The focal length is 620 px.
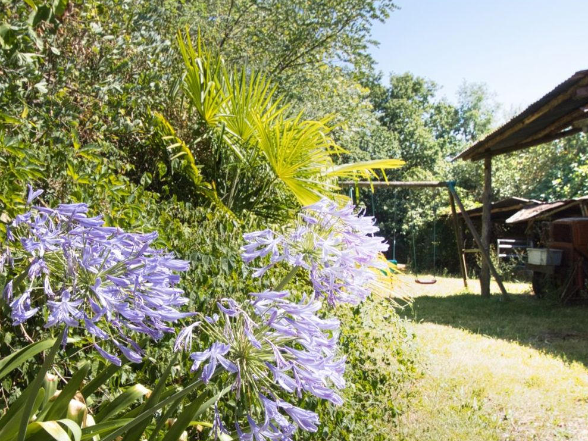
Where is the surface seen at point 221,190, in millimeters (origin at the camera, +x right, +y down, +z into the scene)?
(-505, -201, 4286)

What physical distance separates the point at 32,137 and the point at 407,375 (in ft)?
10.00

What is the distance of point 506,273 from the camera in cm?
1777

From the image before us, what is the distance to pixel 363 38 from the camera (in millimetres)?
11055

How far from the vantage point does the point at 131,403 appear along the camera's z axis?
5.47 ft

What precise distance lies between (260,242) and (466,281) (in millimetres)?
14128

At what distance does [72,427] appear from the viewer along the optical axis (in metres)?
1.35

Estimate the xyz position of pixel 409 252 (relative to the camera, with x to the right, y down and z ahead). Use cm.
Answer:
(427, 128, 2406)

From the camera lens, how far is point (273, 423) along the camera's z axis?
4.25 feet

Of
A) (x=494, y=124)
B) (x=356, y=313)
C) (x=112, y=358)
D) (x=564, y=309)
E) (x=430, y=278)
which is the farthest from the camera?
(x=494, y=124)

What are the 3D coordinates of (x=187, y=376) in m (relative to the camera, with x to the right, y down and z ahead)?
(-0.42, 0.62, 2.38)

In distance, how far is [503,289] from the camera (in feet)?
37.9

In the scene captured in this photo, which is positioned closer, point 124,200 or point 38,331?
point 38,331

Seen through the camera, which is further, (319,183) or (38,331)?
(319,183)

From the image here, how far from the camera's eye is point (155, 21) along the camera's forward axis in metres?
4.80

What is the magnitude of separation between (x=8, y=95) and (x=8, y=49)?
192mm

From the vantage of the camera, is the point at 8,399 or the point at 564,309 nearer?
the point at 8,399

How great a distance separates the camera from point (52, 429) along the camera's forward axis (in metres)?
1.35

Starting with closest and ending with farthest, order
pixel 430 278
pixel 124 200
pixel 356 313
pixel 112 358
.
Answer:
pixel 112 358 → pixel 124 200 → pixel 356 313 → pixel 430 278

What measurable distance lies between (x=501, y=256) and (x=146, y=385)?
18.0m

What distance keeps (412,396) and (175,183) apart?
220cm

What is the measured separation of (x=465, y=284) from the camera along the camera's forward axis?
15.0 meters

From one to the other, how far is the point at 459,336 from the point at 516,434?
3714mm
